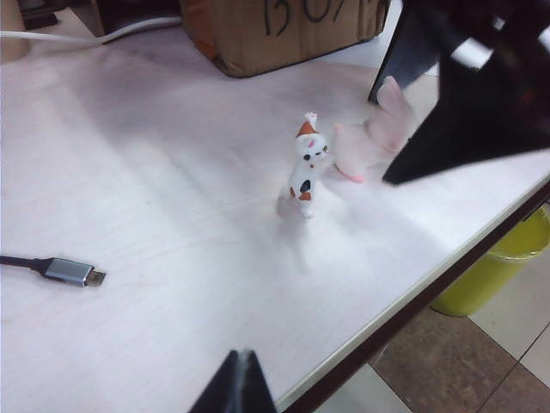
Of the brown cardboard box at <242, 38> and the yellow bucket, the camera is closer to the brown cardboard box.
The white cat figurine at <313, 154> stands 5.1 cm high.
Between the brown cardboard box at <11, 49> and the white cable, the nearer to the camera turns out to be the brown cardboard box.
